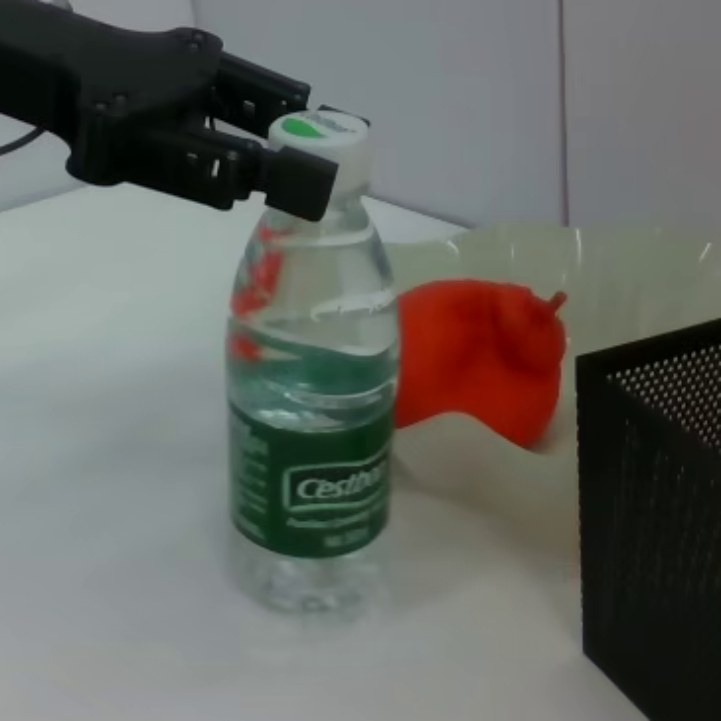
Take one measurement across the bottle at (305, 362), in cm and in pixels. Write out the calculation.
True size ≈ 5.8 cm
Opposite edges: (228, 362), (398, 362)
Size in the image = 398 - 228 = 170 px
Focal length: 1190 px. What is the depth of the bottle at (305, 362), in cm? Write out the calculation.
Depth = focal length * true size / size in the image = 1190 * 5.8 / 170 = 40.6 cm
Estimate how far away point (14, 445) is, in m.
0.608
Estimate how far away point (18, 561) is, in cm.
51.2
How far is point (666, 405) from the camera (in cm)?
37.7
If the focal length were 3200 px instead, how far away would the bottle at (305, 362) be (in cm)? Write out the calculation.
Depth = focal length * true size / size in the image = 3200 * 5.8 / 170 = 109.2 cm
